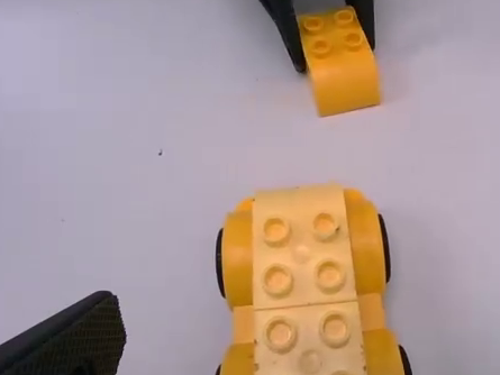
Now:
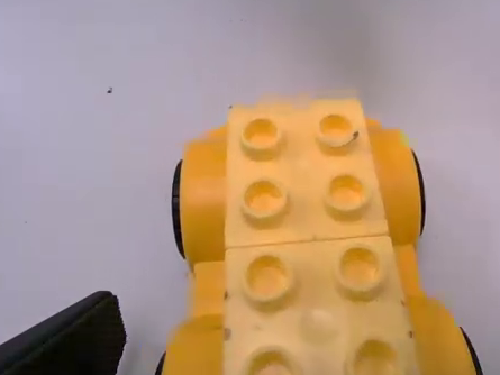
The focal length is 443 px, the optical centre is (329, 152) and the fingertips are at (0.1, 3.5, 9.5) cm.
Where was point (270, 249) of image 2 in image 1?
[281, 312]
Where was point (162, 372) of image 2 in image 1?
out of view
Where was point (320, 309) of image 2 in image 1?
[311, 352]
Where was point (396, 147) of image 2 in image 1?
[368, 216]
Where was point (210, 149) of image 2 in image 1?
[242, 221]
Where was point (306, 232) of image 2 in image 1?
[303, 300]
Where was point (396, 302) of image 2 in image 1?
[357, 346]
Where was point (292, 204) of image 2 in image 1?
[295, 281]
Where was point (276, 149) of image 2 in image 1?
[285, 240]
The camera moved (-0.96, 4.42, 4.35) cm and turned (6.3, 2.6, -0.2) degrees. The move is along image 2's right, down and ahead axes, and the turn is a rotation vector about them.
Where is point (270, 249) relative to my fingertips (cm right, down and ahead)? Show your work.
Match in image 1: (281, 312)
Lens distortion: small
With the camera's turn undone = (281, 312) rotated by (-6.3, -2.6, 0.2) degrees = (257, 371)
Parallax in y = 371 - 249 = 122 px
Pixels from centre = 371 - 152 = 219 px
Depth = (focal length * move down - pixels from centre * move ahead) / parallax = (443 * 4.42 - 219 * 4.35) / 122 = (1958.06 - 952.65) / 122 = 1005.41 / 122 = 8.2 cm
Right of the camera = (x - centre x) * depth / focal length = (270 - 329) * 8.2 / 443 = -1.1 cm
Down from the camera = (y - centre y) * depth / focal length = (249 - 152) * 8.2 / 443 = 1.8 cm
Offset = (right, down, depth) - fingertips = (-1.1, 1.8, 8.2) - (0.1, 3.5, 9.5) = (-1.2, -1.7, -1.3) cm
If I closed now, would that point be between the fingertips? no
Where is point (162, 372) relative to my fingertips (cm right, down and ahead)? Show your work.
Match in image 1: out of view, so can't triangulate
Depth by eye: about 7.6 cm
Right of the camera = (x - centre x) * depth / focal length = (162 - 329) * 7.6 / 443 = -2.9 cm
Down from the camera = (y - centre y) * depth / focal length = (372 - 152) * 7.6 / 443 = 3.8 cm
Offset = (right, down, depth) - fingertips = (-2.9, 3.8, 7.6) - (0.1, 3.5, 9.5) = (-3.0, 0.3, -1.9) cm
If I closed now, would that point be between the fingertips? maybe
